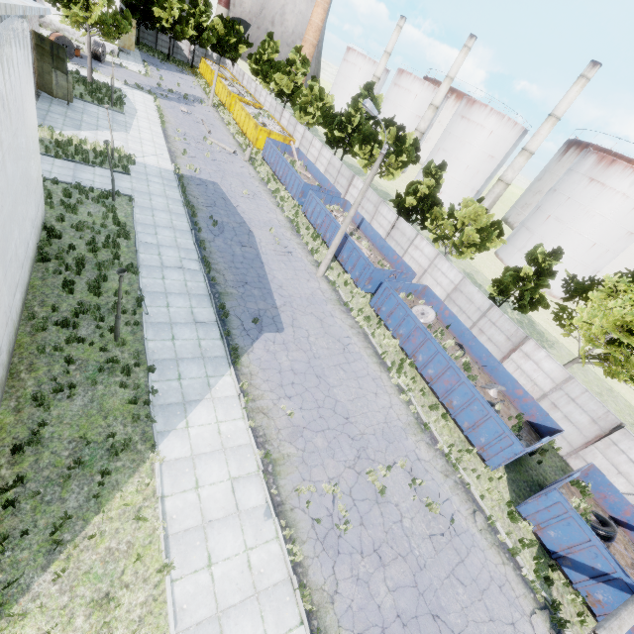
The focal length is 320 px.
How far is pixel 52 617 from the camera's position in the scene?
6660 mm

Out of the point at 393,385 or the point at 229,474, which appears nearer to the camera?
the point at 229,474

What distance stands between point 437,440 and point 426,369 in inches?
160

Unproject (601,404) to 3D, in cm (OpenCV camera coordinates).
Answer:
(1534, 472, 1708)

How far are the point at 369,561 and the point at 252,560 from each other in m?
3.79

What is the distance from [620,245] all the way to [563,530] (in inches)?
1826

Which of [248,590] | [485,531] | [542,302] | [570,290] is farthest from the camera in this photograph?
[542,302]

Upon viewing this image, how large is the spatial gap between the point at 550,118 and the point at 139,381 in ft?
196

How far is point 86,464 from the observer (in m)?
8.79

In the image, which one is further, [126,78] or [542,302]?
[126,78]

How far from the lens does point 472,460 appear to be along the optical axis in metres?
14.9

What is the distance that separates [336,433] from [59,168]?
21.6m

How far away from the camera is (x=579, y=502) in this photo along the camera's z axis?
44.5 feet

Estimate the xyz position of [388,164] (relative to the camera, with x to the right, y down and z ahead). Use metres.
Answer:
(8.52, -18.03, 37.59)

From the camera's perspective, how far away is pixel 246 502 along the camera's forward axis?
974 cm

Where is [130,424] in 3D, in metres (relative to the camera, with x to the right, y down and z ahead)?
(-5.92, 3.41, 10.05)

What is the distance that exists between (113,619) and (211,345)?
8678mm

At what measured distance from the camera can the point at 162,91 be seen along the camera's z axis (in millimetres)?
40688

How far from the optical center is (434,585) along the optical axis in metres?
10.3

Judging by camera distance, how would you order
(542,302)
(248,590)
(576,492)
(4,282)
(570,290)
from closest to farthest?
(248,590), (4,282), (576,492), (570,290), (542,302)

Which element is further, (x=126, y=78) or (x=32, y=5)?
(x=126, y=78)

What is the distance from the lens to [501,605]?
1075 centimetres

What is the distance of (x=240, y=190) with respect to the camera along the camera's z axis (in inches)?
1085
